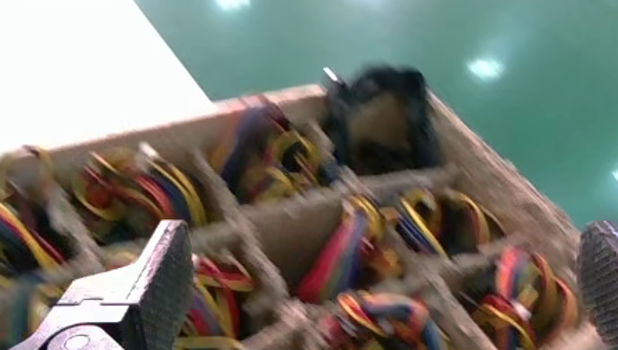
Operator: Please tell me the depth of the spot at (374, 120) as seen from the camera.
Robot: About 48.9 cm.
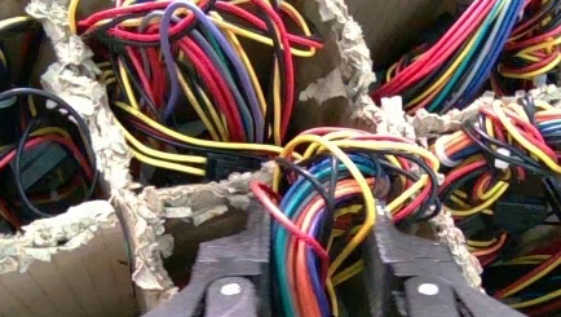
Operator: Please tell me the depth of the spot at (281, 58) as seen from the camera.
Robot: About 16.1 cm.
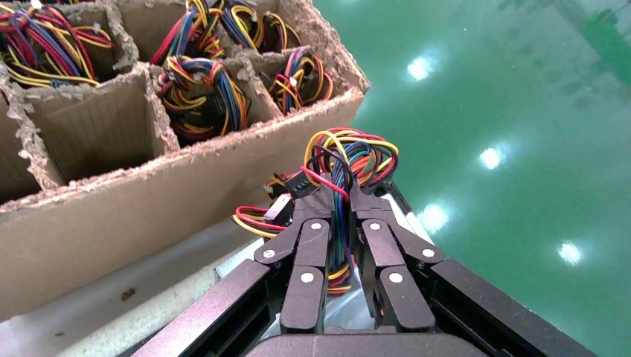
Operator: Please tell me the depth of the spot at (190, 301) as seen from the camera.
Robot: About 29.5 cm.
